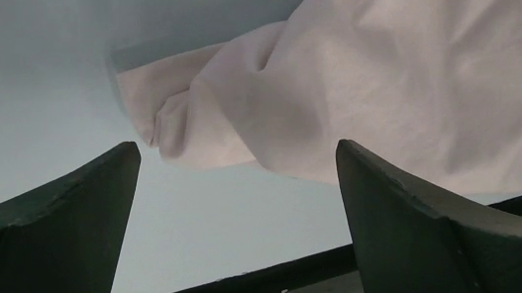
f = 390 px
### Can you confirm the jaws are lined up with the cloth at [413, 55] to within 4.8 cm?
no

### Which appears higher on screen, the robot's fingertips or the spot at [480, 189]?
the robot's fingertips

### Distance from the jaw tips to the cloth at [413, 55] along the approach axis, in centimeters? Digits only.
6.9

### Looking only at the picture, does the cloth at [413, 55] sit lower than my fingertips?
no

